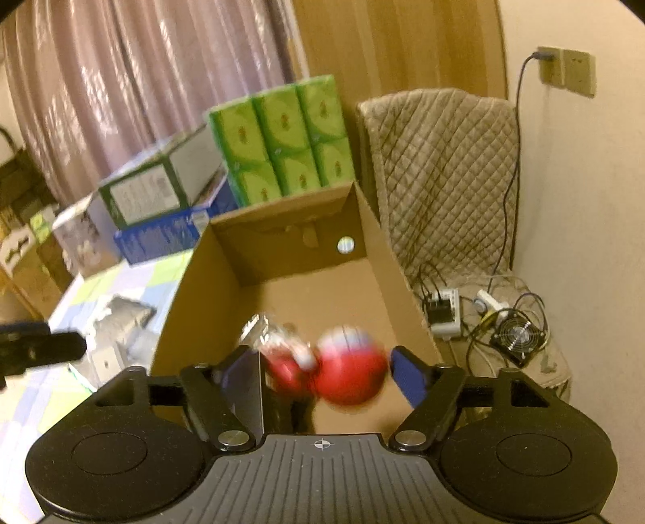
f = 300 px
**Question:** Report the depth value at the spot at pixel (454, 249).
**Answer:** The camera is separated from the spot at pixel (454, 249) by 767 mm.

**Question:** Distance, the spot at pixel (499, 182) to the spot at pixel (298, 205)?
**Answer:** The straight-line distance between the spot at pixel (499, 182) and the spot at pixel (298, 205) is 570 mm.

**Question:** Verify: the spot at pixel (173, 172) has smaller depth from the camera than the spot at pixel (298, 325).
**Answer:** no

**Question:** Estimate the distance that separates the spot at pixel (524, 202) and the spot at pixel (173, 172).
**Answer:** A string stretched from the spot at pixel (524, 202) to the spot at pixel (173, 172) would measure 846 mm.

**Question:** Which has the lower depth value, the spot at pixel (298, 205) or the spot at pixel (524, 202)?
**Answer:** For the spot at pixel (298, 205) versus the spot at pixel (524, 202), closer to the camera is the spot at pixel (298, 205).

**Question:** If you stretched a string from the spot at pixel (422, 38) straight to the spot at pixel (454, 249), how long would it be?
**Answer:** Measured in 3D, the distance from the spot at pixel (422, 38) to the spot at pixel (454, 249) is 555 mm.

**Question:** Of the two, the spot at pixel (422, 38) and the spot at pixel (499, 182), which one is farther back?
**Answer:** Of the spot at pixel (422, 38) and the spot at pixel (499, 182), the one sitting further away is the spot at pixel (499, 182).

